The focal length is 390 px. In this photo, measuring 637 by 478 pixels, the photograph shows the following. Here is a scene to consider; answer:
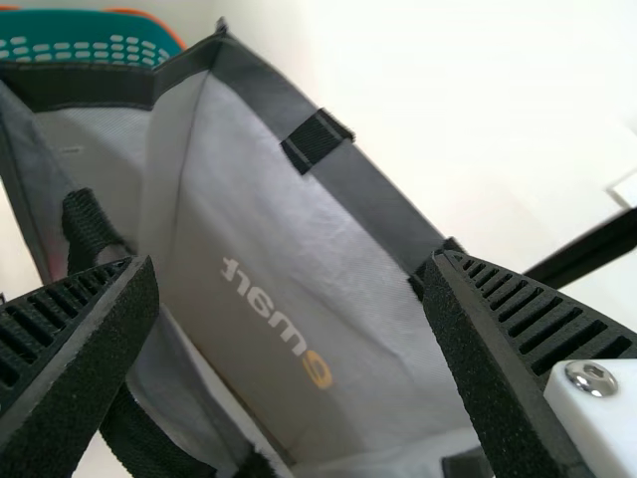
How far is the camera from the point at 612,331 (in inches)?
2.90

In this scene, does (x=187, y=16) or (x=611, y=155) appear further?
(x=187, y=16)

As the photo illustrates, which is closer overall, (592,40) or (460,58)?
(592,40)

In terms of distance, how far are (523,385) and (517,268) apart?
55.4 centimetres

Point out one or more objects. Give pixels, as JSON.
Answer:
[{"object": "bag", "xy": [268, 249]}]

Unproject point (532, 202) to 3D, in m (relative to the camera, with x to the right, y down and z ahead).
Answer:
(0.283, -0.047, 0.513)

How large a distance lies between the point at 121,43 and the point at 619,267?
2.909 feet

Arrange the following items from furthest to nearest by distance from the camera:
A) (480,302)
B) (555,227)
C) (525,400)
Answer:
1. (555,227)
2. (480,302)
3. (525,400)

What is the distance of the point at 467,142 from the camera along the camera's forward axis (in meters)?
0.554

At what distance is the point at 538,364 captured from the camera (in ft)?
0.234

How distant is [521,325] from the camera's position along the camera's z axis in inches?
3.17

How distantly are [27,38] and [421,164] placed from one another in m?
0.689

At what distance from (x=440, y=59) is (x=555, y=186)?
23.3 centimetres

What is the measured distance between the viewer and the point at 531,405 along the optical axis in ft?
0.205

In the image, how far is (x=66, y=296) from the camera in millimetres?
88

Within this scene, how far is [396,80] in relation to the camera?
60.8 centimetres

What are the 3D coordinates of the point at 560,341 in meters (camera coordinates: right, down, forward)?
(0.046, 0.020, 0.074)

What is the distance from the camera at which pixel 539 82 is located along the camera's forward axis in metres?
0.463
